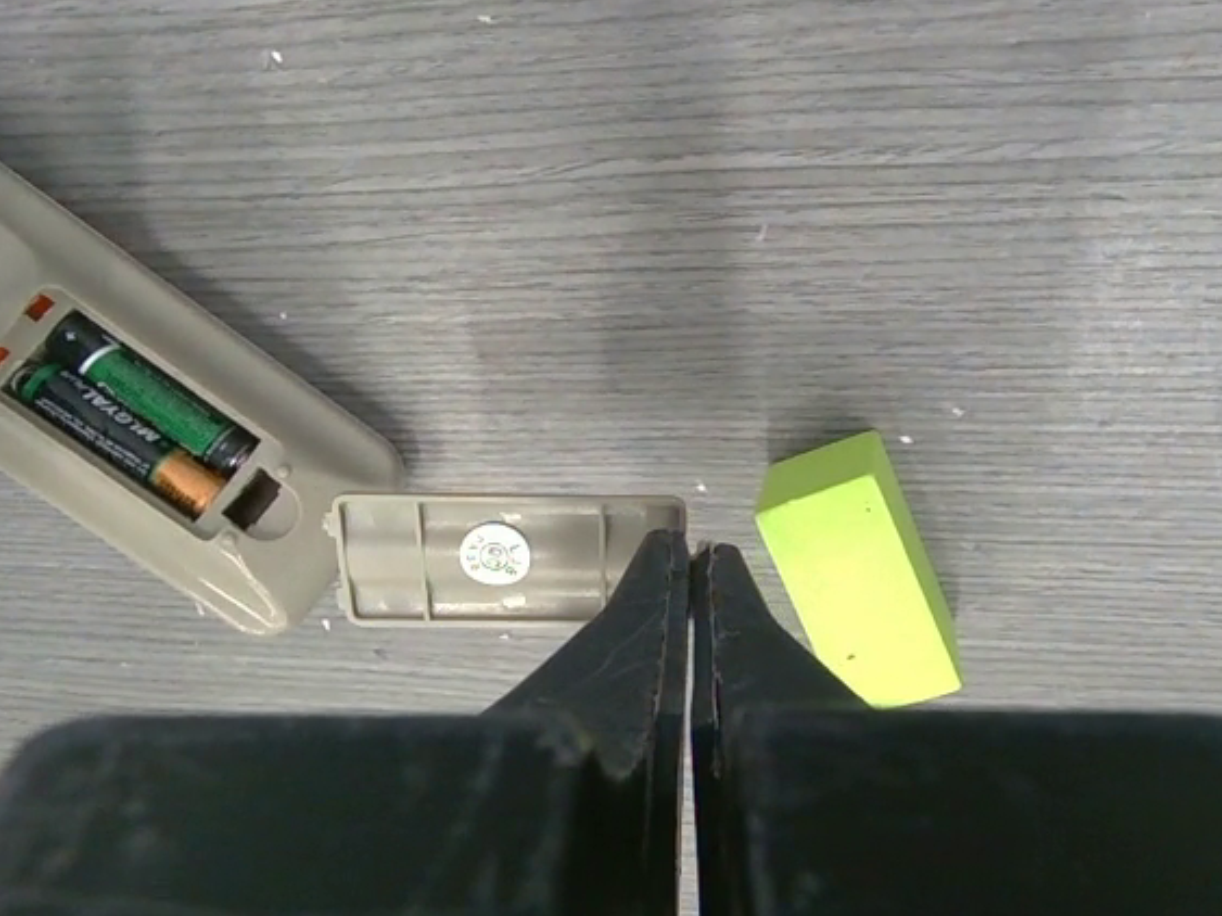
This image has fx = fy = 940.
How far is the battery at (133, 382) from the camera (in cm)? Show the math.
True size ~ 4.6 cm
Opposite edges: (55, 329), (246, 459)
Apparent size = sqrt((246 - 55)**2 + (459 - 329)**2) = 231 px
Distance = focal length * true size / apparent size = 940 * 4.6 / 231 = 18.7 cm
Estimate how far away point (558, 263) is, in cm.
19.2
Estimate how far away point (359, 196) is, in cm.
19.4
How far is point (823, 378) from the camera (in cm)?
19.3
